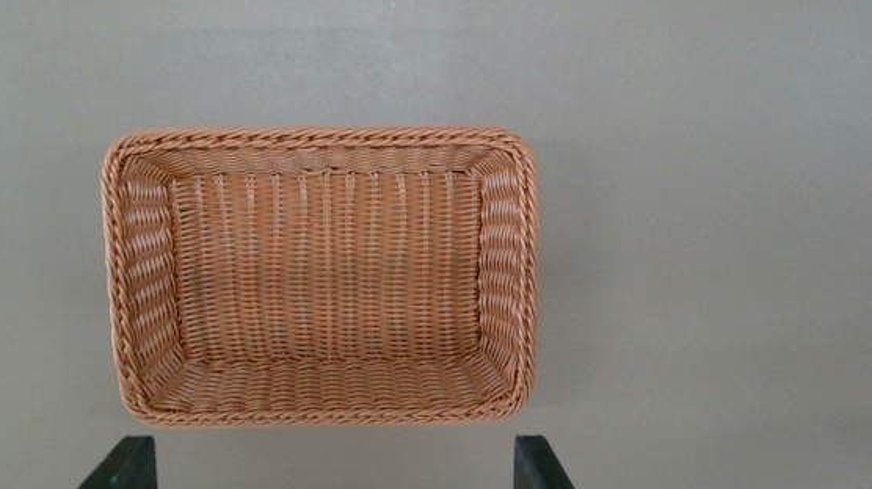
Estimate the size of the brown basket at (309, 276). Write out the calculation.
True span: about 33.7 cm
Opposite edges: (110, 279), (535, 273)
Span in pixels = sqrt((535 - 110)^2 + (279 - 273)^2) = 425 px
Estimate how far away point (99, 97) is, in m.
0.522
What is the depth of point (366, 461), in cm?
57.1
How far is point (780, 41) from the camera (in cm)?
53.3
